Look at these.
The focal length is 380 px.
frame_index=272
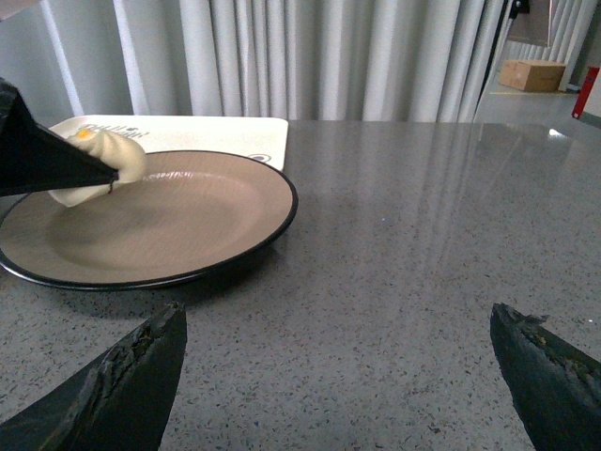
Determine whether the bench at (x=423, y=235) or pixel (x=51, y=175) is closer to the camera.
Pixel (x=51, y=175) is the nearer one.
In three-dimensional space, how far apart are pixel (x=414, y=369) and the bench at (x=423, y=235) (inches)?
About 6.5 inches.
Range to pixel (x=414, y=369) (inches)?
That's 8.7 inches.
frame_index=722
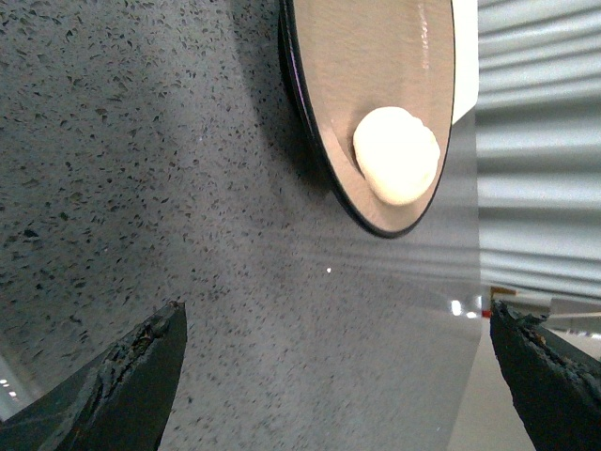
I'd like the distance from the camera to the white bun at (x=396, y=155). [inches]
Approximately 7.8 inches.
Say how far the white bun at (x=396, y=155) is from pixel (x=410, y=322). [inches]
10.1 inches or so.
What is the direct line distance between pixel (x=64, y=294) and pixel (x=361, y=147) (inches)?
Around 6.1 inches, point to point.
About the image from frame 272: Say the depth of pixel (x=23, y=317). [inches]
About 9.9 inches from the camera.
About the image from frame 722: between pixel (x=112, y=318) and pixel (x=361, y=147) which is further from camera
Pixel (x=361, y=147) lies farther out.
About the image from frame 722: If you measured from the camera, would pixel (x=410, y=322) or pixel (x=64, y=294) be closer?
It looks like pixel (x=64, y=294) is nearer.
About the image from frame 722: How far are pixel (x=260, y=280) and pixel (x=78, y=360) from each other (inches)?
It's about 3.6 inches.
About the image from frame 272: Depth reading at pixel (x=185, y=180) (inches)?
Roughly 14.8 inches from the viewpoint.
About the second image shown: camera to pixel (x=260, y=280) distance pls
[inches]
7.8 inches.
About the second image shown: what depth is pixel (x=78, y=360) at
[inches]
4.9 inches from the camera.
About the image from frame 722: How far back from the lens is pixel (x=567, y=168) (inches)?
Pixel (x=567, y=168) sits about 23.8 inches away.
